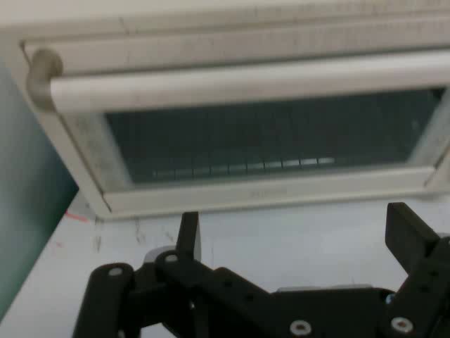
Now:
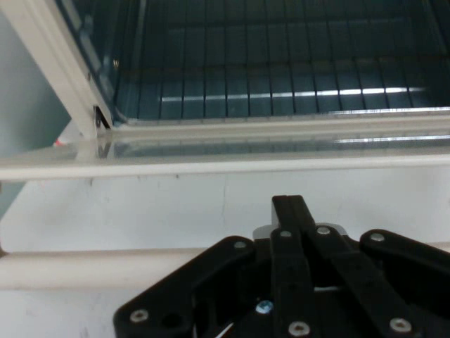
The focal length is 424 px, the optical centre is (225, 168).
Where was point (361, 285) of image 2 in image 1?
on the gripper
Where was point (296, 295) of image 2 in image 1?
on the gripper
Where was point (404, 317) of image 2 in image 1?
on the gripper
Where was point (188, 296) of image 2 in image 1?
on the gripper
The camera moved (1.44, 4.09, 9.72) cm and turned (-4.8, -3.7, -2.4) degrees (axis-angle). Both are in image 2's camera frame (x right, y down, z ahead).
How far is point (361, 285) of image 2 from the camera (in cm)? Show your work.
Match in image 1: it moves with the camera, so can't triangulate
Depth by eye ≈ 10.8 cm
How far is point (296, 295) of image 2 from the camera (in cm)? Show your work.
Match in image 1: it moves with the camera, so can't triangulate
Depth by eye ≈ 10.6 cm
